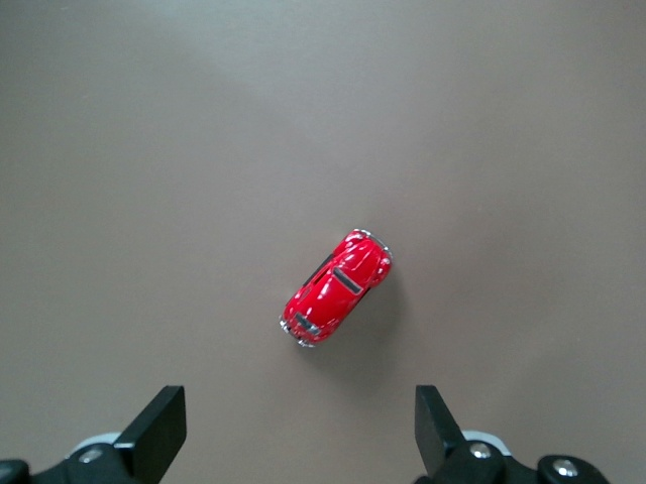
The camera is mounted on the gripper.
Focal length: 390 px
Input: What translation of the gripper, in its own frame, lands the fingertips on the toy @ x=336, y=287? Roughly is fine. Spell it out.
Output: Right eighteen millimetres, then up twenty-one millimetres, then forward one hundred twenty-six millimetres
